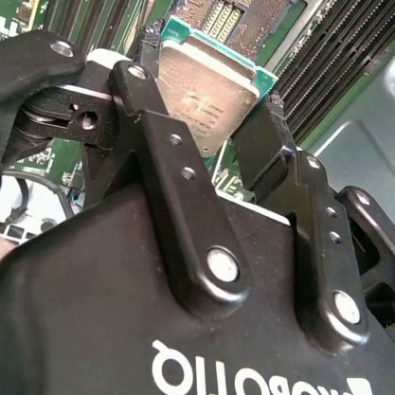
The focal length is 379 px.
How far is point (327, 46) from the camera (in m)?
0.19
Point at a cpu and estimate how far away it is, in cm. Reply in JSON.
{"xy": [206, 93], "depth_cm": 12.8}
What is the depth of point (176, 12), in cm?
17.6
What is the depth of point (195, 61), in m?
0.12
